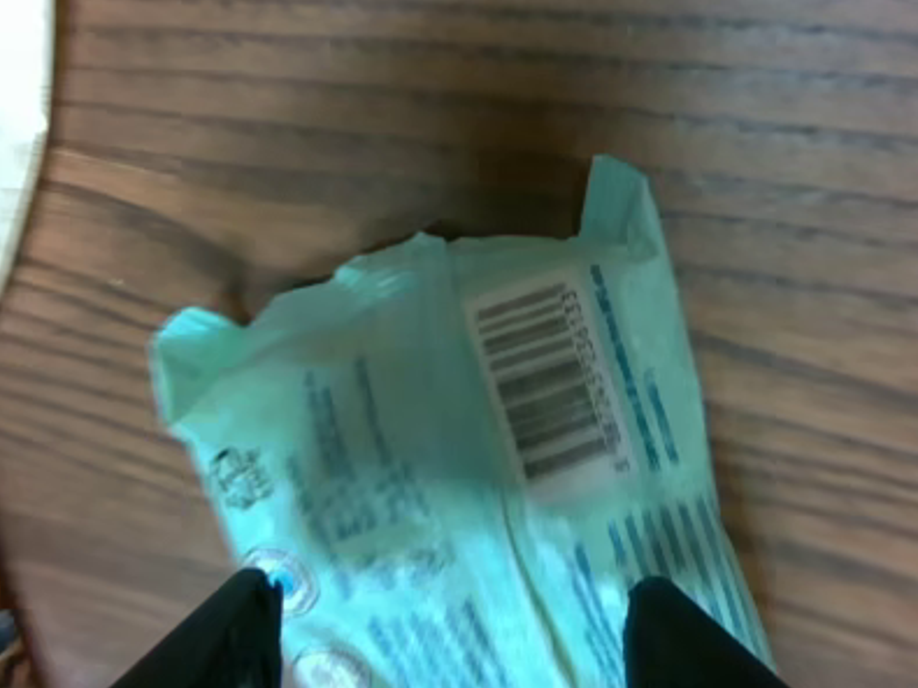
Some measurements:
Prompt: How is the small barcode positioned relative to the camera? Give its x, y, z in millimeters, where the axes are x right, y down, z forward.
Response: (9, -1, 108)

Prompt: Provide the 3D position vector of the teal packet in the camera's frame, axes x right, y down, z forward, in millimeters.
Response: (-5, 14, 109)

